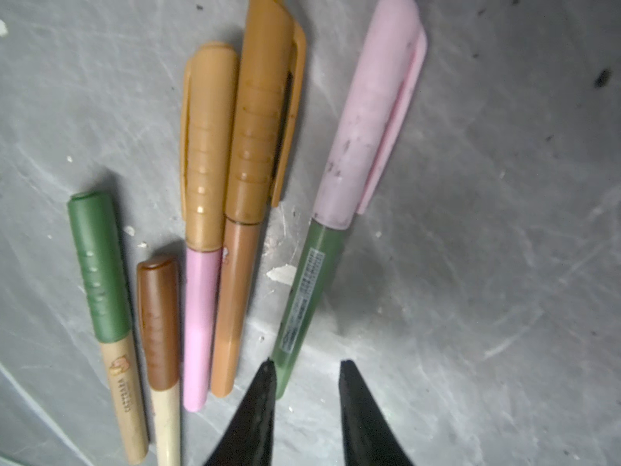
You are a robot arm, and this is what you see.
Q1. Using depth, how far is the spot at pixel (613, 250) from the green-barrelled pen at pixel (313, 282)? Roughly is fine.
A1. The distance of the spot at pixel (613, 250) from the green-barrelled pen at pixel (313, 282) is about 4 inches.

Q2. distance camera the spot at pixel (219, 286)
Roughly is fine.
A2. Looking through the camera, the spot at pixel (219, 286) is about 4 inches away.

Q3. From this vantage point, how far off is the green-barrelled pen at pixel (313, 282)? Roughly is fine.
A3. The green-barrelled pen at pixel (313, 282) appears at a camera distance of 4 inches.

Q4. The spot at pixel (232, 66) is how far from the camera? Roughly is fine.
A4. The spot at pixel (232, 66) has a depth from the camera of 3 inches.

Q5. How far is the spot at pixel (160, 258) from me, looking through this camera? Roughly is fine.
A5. The spot at pixel (160, 258) appears at a camera distance of 4 inches.

